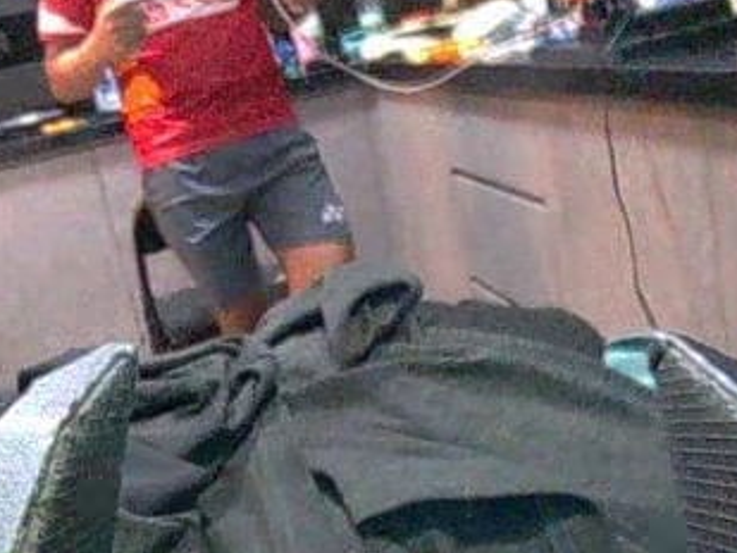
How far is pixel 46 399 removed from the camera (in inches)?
3.59

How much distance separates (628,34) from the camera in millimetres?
1255

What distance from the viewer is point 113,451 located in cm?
9.9

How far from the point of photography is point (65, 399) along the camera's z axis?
9.1cm

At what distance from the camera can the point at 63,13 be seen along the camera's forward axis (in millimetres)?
1565

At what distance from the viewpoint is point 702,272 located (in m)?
1.177

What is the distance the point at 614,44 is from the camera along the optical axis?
122.9cm

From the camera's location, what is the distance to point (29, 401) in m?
0.091

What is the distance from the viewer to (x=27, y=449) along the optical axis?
0.275 feet
